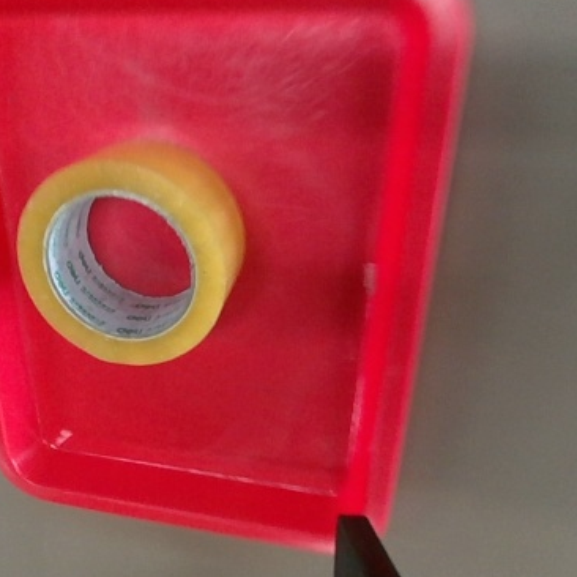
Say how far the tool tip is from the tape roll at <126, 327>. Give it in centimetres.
about 18.2 cm
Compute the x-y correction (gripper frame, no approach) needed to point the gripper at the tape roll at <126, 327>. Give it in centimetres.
2.9 cm left and 2.8 cm up
